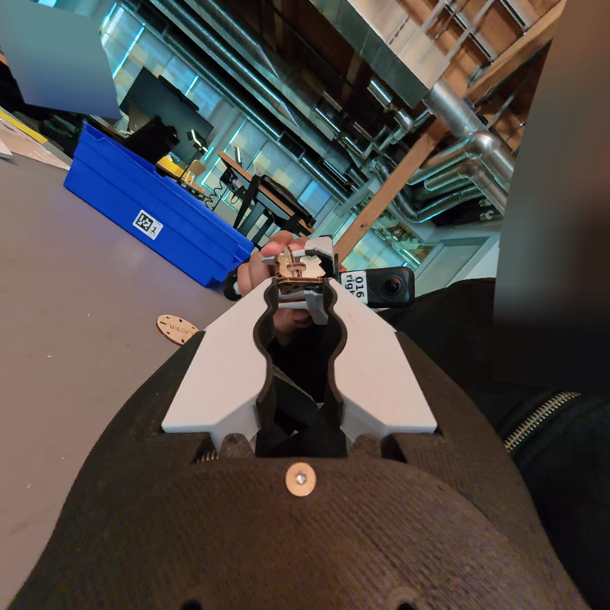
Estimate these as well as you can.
### Estimate how far from the lens the desk at pixel (66, 297) is. Give it in mm. Reply in plain English.
Estimated at 210 mm.

### Depth of the thin pale wooden model at pixel (298, 270) from the viewer (mm)? Reply in plain English.
Estimated at 148 mm.

### How far does the bin at pixel (148, 204) lie from the point of view of this shot (mm)? Reply in plain English.
The bin at pixel (148, 204) sits about 410 mm away.

### Tell me the distance between the bin at pixel (148, 204) and the thin pale wooden model at pixel (298, 270). Give it in mm. Reply in plain English.
Approximately 387 mm.

